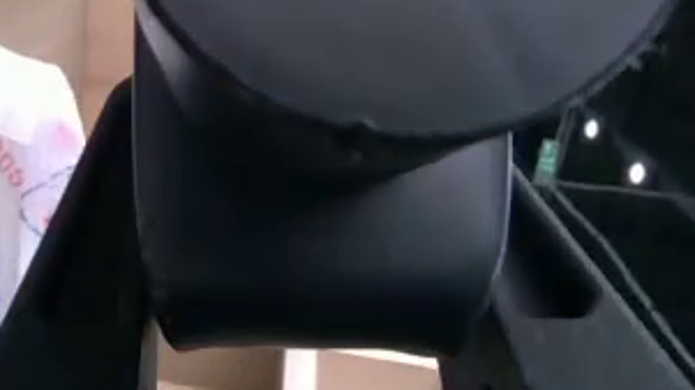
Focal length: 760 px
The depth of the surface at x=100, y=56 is 28.1 in.
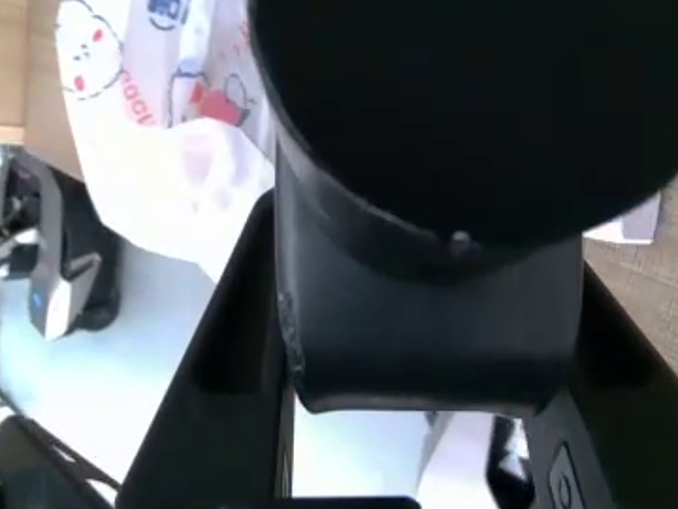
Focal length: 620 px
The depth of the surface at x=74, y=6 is 17.1 in.
